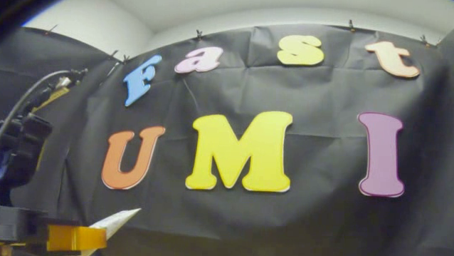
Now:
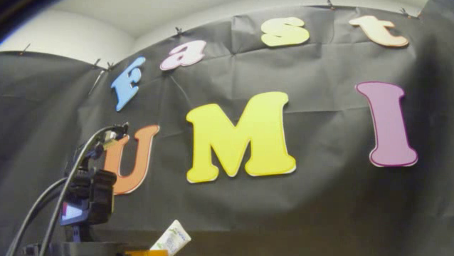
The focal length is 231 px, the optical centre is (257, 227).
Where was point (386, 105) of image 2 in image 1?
[382, 137]
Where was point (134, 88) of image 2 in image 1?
[146, 85]
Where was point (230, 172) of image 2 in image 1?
[228, 183]
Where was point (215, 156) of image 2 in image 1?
[216, 166]
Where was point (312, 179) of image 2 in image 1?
[302, 200]
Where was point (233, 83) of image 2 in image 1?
[243, 97]
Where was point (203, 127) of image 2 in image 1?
[207, 136]
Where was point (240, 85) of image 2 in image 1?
[249, 99]
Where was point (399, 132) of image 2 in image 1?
[391, 165]
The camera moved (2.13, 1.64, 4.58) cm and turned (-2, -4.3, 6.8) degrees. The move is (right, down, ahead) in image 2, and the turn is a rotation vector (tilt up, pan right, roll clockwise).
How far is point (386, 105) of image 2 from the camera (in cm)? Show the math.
Same point in image 1: (382, 137)
Lens distortion: too large to triangulate
Depth by eye ≈ 50.5 cm
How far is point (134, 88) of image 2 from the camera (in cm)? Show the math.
Same point in image 1: (146, 85)
Lens distortion: too large to triangulate
Depth by eye ≈ 81.3 cm
